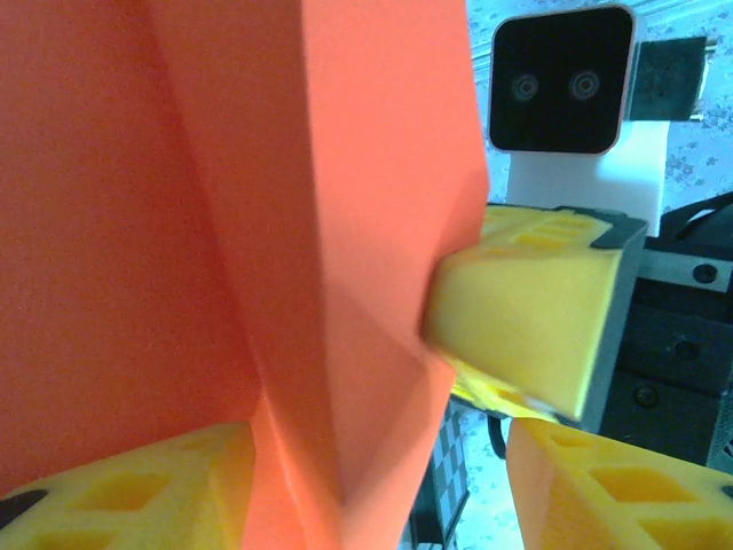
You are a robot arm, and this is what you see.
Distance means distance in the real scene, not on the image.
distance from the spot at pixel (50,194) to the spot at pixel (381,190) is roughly 49 mm
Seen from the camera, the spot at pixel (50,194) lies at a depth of 65 mm.
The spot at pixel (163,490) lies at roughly 64 mm from the camera.
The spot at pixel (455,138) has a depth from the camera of 76 mm.
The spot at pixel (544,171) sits 157 mm from the camera.
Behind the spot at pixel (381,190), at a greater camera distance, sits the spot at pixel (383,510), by 26 mm.
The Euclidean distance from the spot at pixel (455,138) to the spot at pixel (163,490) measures 71 mm.
